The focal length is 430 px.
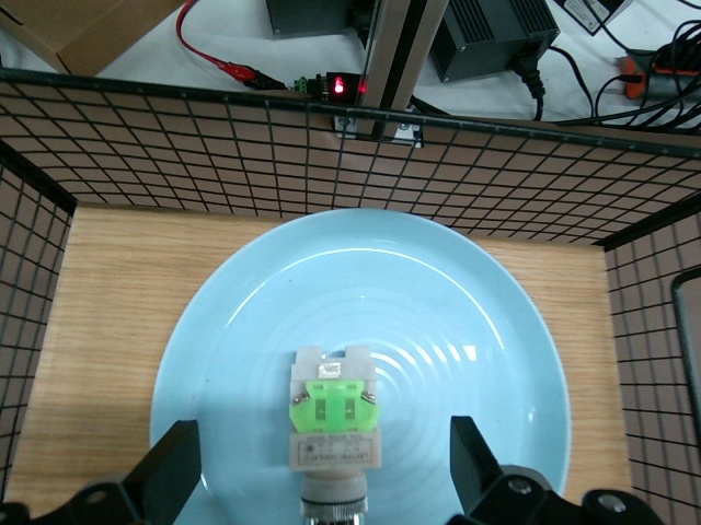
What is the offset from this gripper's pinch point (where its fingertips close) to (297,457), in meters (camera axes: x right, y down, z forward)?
(-0.012, 0.014, 0.005)

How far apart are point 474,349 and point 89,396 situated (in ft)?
0.606

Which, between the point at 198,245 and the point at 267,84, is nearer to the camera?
the point at 198,245

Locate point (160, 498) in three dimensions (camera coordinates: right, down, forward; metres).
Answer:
(-0.055, 0.066, 0.119)

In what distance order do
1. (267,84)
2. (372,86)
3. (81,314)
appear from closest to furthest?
(81,314)
(372,86)
(267,84)

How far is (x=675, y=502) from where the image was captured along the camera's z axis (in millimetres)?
204

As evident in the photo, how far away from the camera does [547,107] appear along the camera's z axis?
46.7cm

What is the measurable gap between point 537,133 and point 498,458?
6.06 inches

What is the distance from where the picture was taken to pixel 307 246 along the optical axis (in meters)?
0.211

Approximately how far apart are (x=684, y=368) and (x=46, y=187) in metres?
0.313

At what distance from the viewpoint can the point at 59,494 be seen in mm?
178

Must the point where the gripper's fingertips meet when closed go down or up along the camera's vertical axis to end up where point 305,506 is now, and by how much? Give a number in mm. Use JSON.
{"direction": "down", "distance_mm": 34}

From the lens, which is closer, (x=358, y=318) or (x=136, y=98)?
(x=136, y=98)

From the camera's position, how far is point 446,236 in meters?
0.213

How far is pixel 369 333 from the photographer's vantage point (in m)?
0.214

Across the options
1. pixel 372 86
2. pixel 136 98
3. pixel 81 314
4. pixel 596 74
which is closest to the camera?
pixel 136 98

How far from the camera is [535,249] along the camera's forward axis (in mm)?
241

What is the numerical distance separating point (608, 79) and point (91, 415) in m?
0.589

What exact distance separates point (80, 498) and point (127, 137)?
6.77 inches

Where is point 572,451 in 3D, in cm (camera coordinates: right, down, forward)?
(11.2, 9.5, 21.6)

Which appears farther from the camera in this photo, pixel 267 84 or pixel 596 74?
pixel 596 74

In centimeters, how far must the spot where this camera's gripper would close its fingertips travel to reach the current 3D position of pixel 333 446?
1.5

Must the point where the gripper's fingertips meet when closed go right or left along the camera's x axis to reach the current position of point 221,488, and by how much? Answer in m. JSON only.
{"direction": "left", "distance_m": 0.047}

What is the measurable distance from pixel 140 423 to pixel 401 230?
151 mm

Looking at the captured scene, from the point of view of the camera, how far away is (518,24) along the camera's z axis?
42.2 centimetres

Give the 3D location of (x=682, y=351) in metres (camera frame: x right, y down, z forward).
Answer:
(0.154, 0.040, 0.198)

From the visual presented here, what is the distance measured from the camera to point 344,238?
21.5 centimetres
